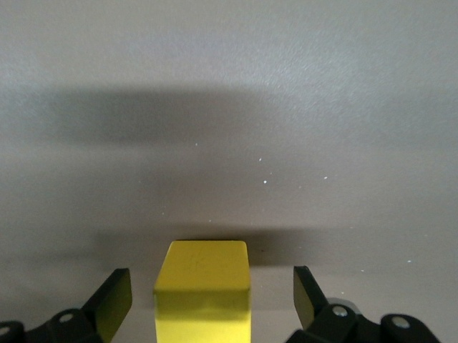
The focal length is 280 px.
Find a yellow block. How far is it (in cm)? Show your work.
Pixel: (202, 299)
Opposite edges: (154, 291), (250, 291)
Apparent size = 250 − 154 = 96 px
True size ≈ 4.6 cm
Depth = focal length × true size / apparent size = 280 × 4.6 / 96 = 13.4 cm
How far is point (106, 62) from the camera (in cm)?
15.4
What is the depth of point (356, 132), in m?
0.164
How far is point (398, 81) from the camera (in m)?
0.157
